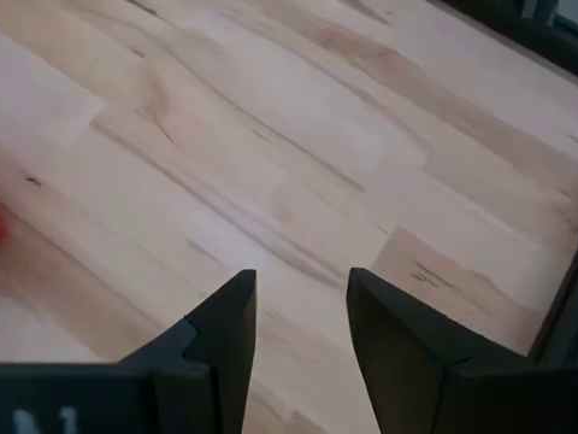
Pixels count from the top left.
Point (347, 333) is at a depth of 24.4 centimeters.
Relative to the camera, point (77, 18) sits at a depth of 29.3 centimeters.
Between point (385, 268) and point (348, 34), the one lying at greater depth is point (348, 34).
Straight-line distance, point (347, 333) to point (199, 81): 20.4 centimeters.
